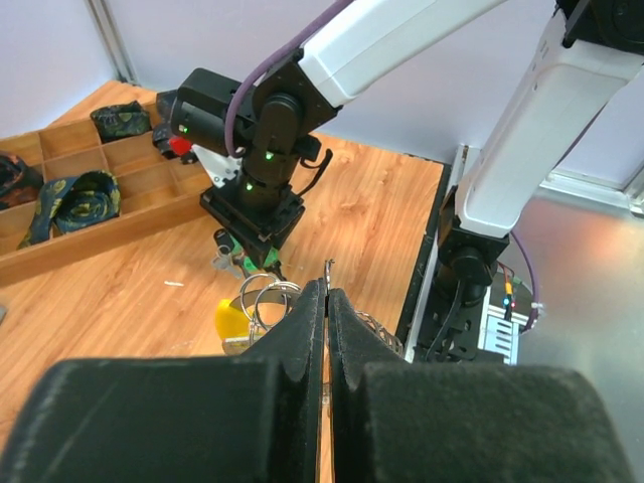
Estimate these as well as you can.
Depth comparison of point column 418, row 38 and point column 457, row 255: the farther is point column 457, row 255.
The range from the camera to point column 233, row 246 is 55 centimetres.
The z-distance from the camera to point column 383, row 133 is 76 centimetres.
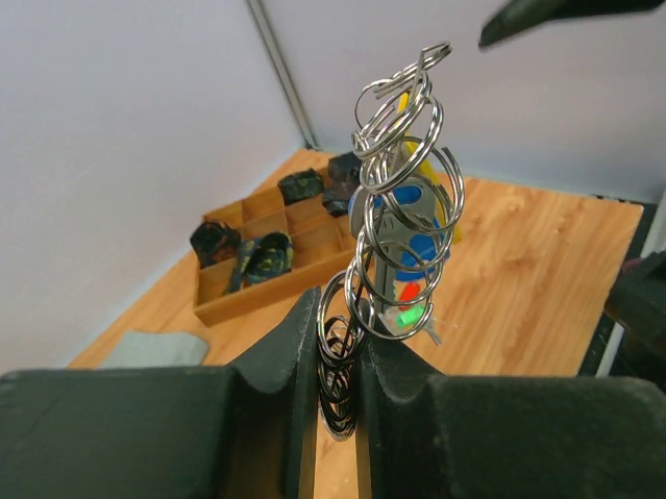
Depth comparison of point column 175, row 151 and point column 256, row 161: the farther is point column 256, row 161.
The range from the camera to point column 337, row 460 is 46 centimetres.
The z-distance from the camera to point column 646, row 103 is 54 centimetres.
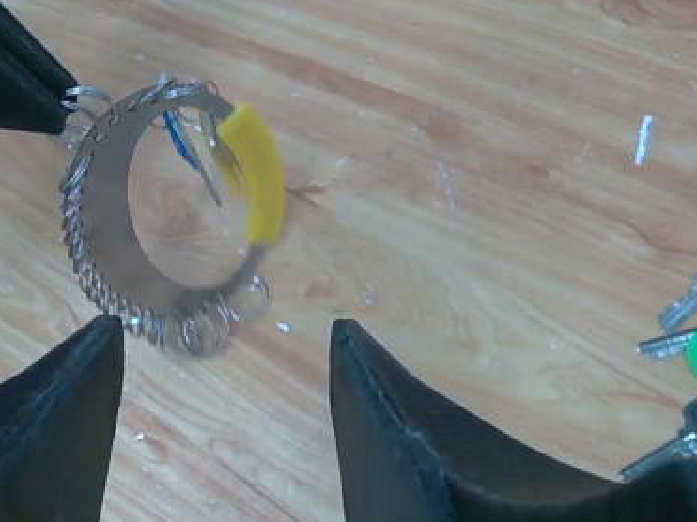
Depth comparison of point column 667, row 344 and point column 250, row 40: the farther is point column 250, row 40.
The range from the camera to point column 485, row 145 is 36 centimetres.
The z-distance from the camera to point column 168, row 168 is 39 centimetres.
